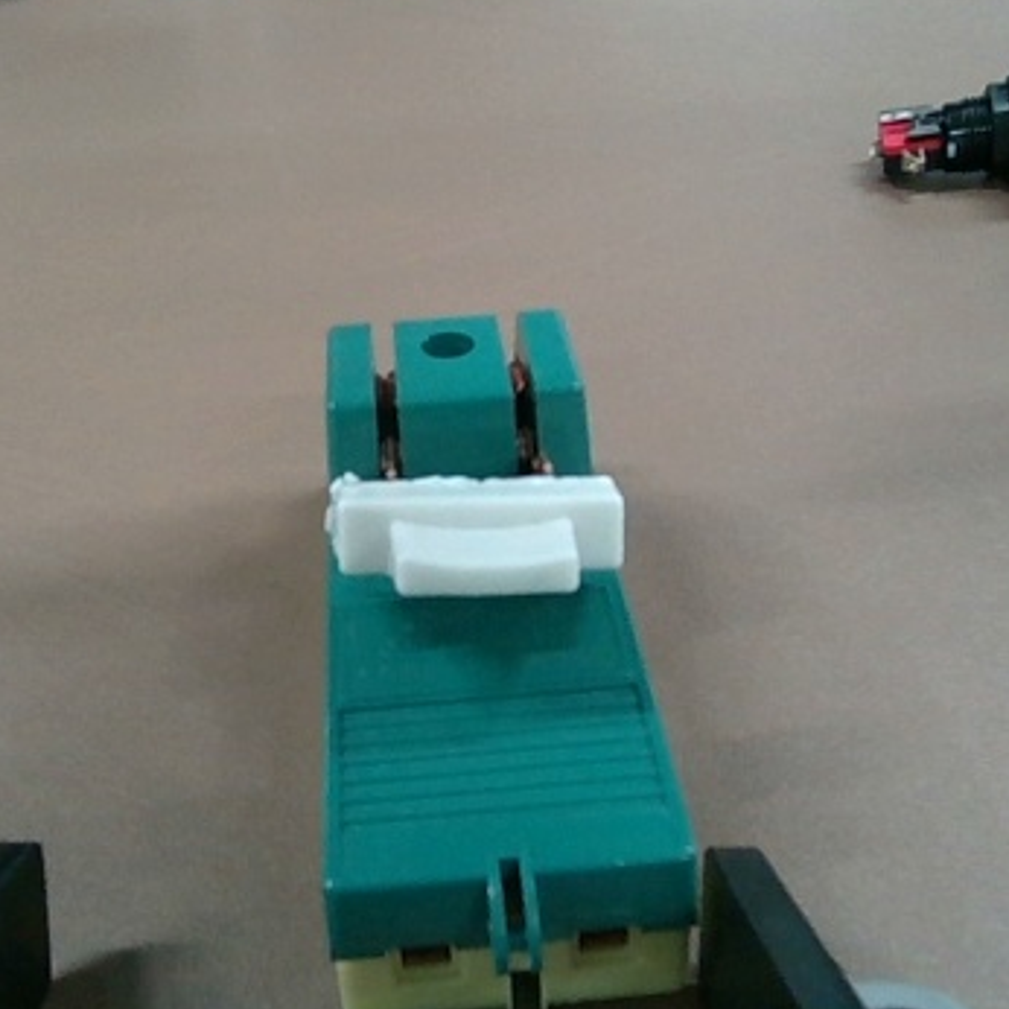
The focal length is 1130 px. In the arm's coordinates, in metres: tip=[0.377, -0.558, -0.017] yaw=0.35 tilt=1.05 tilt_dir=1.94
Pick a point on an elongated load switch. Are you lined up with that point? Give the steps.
Elongated load switch: at (503, 715)
Where the gripper would land if it went straight down: (375, 912)
Offset right in the picture ~ 0.020 m
Offset up in the picture ~ 0.002 m
Picture right, in the arm's axes = (cos(yaw), sin(yaw)) = (cos(0.35), sin(0.35)) = (0.939, 0.343)
Picture up, in the arm's axes = (-sin(yaw), cos(yaw)) = (-0.343, 0.939)
Move = offset right * picture right + offset up * picture up = 0.020 * (0.939, 0.343) + 0.002 * (-0.343, 0.939) = (0.018, 0.009) m
Goal = tip + move = (0.377, -0.558) + (0.018, 0.009) = (0.395, -0.549) m
Distance to move = sqrt(0.018**2 + 0.009**2) = 0.02012 m
Lined up (within 0.02 m)? 0.02012 >= 0.02, so no
